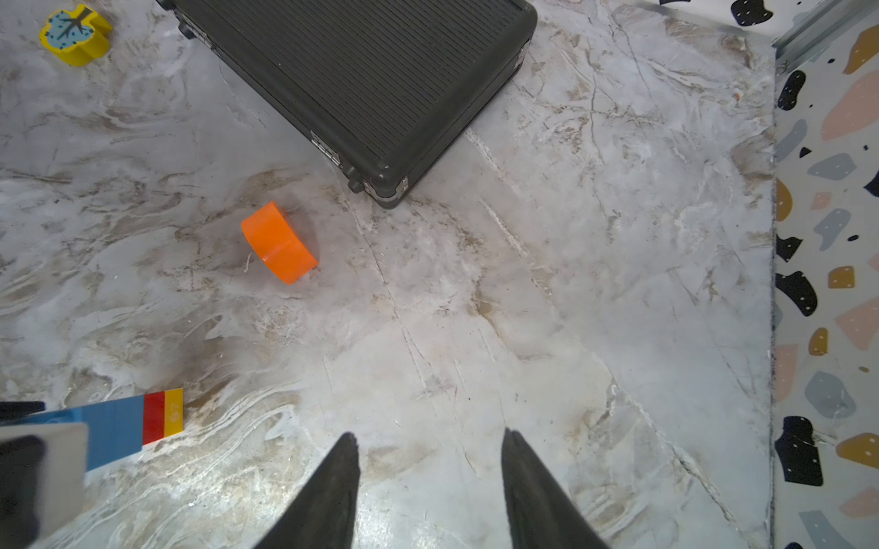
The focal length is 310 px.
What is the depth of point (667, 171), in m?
0.322
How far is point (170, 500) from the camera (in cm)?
23.7
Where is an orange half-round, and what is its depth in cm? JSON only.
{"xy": [270, 235], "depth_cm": 24.6}
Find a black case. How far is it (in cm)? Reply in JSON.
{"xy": [380, 75], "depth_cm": 25.0}
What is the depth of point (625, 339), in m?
0.283
